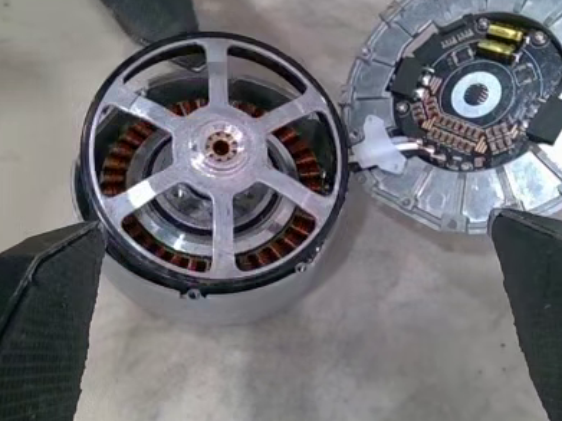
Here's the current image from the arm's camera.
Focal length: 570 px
The camera sees the housing @ (x=173, y=275) at a depth of 163 mm.
Of the two, pixel (x=345, y=170) and pixel (x=549, y=324), the one nearest the camera is pixel (x=549, y=324).
Seen from the camera, pixel (x=236, y=247) lies at a depth of 170 mm.
